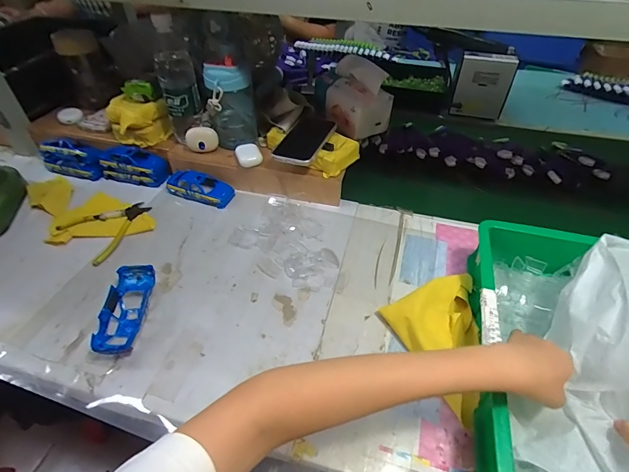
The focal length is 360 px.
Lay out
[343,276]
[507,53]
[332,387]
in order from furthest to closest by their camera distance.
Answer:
[507,53]
[343,276]
[332,387]

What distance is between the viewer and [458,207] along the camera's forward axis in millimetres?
745

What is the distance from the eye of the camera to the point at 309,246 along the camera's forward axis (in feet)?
1.963

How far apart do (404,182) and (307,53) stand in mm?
548

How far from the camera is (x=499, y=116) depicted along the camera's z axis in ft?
3.006

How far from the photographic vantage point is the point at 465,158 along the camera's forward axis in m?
0.767

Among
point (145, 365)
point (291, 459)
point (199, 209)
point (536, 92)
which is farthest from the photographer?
point (536, 92)

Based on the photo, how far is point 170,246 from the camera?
1.966 ft

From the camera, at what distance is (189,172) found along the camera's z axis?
702mm

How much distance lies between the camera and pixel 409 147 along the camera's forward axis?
31.45 inches

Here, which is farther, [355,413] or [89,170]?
[89,170]

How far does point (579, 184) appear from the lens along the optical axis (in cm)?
72.7

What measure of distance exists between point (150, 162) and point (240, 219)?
23.5 centimetres

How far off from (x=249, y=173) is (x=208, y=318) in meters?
0.303

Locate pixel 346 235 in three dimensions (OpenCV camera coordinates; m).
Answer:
(0.056, -0.001, 0.627)

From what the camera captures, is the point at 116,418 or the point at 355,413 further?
the point at 116,418

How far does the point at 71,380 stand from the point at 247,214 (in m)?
0.359

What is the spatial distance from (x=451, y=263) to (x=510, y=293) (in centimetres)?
9.5

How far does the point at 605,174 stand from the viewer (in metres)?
0.723

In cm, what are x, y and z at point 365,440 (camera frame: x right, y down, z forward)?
(5.8, 23.0, 40.2)

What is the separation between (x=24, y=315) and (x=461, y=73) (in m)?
0.999

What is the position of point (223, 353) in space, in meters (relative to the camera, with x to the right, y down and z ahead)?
(-0.120, 0.155, 0.472)

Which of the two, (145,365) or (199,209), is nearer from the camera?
(145,365)
